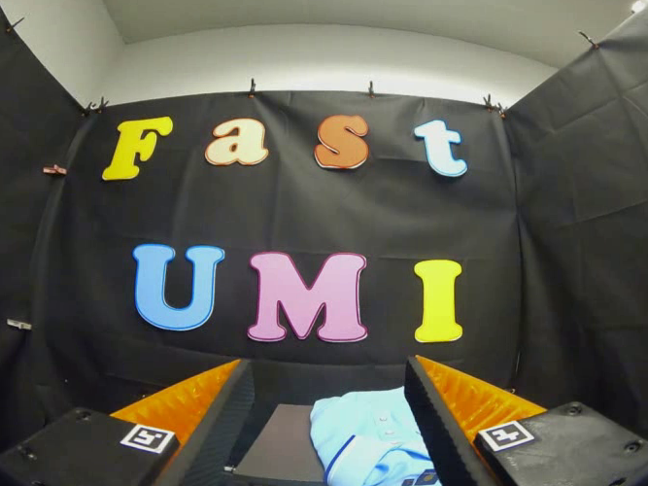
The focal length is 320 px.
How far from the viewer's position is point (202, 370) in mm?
806

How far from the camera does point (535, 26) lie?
1.475 m

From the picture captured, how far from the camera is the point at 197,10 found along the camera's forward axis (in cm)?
159.2

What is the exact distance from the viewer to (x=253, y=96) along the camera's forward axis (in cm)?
114.0

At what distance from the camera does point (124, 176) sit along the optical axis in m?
0.991

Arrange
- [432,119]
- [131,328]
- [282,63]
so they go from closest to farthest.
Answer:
[131,328] < [432,119] < [282,63]

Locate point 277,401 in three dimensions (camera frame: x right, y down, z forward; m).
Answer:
(-0.133, 0.515, 0.789)

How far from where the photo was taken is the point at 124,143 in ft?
3.417

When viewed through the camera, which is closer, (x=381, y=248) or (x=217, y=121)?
(x=381, y=248)

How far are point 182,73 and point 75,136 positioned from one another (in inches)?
37.56

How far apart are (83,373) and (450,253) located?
1310 millimetres

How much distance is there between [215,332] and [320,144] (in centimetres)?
78.6

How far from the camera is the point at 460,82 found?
5.510 ft

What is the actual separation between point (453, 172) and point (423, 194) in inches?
6.55

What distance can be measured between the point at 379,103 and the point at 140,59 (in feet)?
6.366

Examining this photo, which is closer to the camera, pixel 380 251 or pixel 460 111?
pixel 380 251

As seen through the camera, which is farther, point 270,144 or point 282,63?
point 282,63

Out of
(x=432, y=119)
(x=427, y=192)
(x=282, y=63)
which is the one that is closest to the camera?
(x=427, y=192)

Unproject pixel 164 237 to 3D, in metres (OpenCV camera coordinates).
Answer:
(-0.508, -0.014, 0.928)

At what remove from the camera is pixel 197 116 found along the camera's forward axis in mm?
1098

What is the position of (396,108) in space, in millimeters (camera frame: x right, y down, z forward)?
(288, -610, 1136)

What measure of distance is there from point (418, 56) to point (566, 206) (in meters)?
1.650

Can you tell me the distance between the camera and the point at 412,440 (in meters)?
0.334
